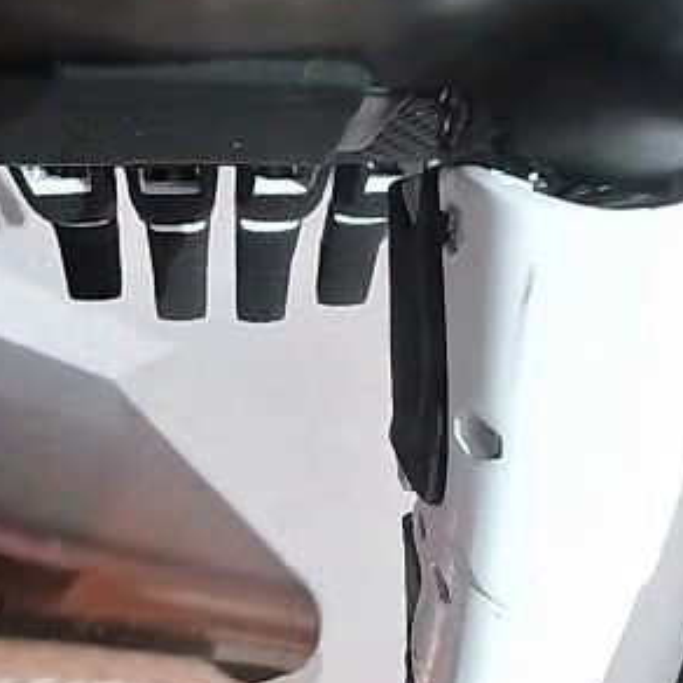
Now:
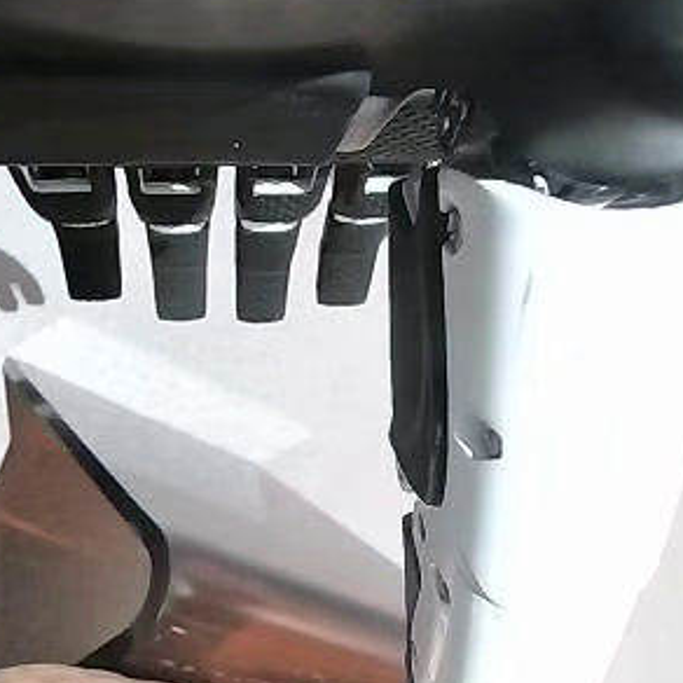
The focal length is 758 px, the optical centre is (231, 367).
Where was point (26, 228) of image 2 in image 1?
out of view
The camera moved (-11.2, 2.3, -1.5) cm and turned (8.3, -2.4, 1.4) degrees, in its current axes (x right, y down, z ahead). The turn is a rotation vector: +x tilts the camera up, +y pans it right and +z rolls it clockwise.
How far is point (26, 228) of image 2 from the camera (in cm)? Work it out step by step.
In image 1: out of view, so can't triangulate
Estimated depth ~ 63.8 cm
